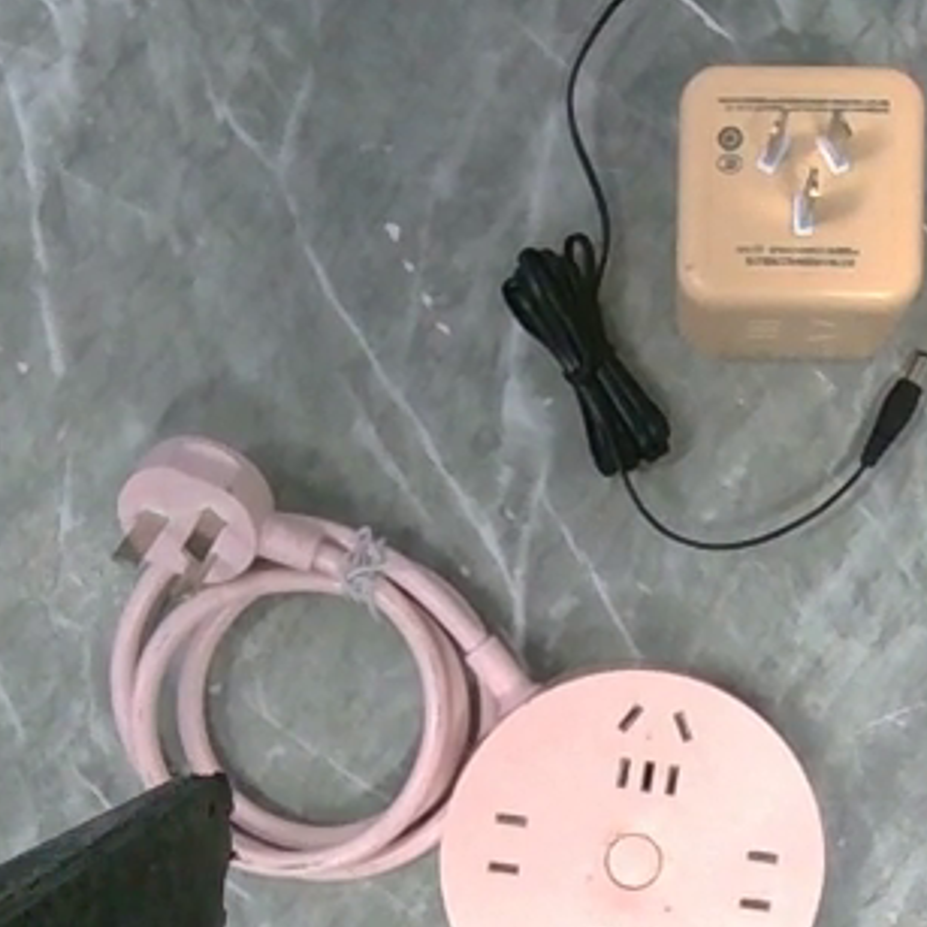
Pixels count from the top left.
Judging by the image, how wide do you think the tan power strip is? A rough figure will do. 55 millimetres
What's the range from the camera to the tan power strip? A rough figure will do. 299 millimetres
